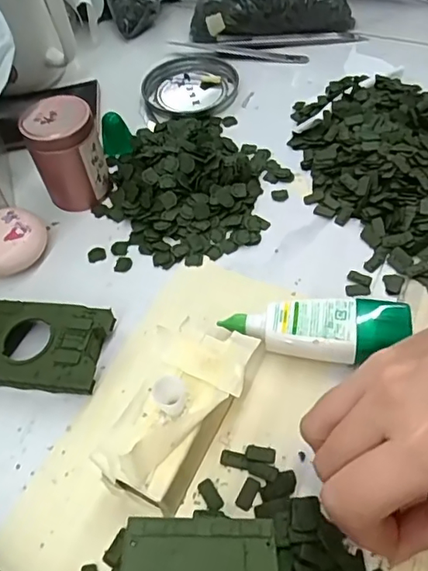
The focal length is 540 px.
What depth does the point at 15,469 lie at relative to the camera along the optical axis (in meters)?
0.276

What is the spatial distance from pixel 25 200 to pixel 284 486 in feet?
0.862

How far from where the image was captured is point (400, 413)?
0.192 m

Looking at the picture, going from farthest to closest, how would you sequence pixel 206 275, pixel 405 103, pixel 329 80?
pixel 329 80 > pixel 405 103 > pixel 206 275

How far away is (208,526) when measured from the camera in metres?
0.170

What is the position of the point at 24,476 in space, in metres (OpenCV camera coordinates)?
(-0.093, 0.094, 0.274)

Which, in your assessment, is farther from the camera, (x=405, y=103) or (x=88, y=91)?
(x=88, y=91)

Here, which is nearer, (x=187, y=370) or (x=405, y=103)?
(x=187, y=370)

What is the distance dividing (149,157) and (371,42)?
25.2 cm

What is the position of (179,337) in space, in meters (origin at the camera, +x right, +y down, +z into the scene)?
(-0.017, 0.026, 0.272)

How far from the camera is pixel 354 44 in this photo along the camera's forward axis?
467mm

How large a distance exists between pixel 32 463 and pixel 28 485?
11mm

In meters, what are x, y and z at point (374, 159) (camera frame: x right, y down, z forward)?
(0.108, -0.085, 0.357)

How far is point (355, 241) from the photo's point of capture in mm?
339

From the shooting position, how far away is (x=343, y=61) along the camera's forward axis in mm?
451

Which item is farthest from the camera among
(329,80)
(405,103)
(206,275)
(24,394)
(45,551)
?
(329,80)

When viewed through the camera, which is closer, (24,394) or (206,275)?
(24,394)

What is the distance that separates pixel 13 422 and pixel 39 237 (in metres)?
0.118

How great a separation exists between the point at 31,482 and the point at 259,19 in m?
0.405

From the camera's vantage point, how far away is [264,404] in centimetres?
28.1

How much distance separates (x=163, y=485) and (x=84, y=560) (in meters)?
0.054

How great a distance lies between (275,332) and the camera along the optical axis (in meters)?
0.282

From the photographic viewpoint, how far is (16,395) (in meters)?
0.300
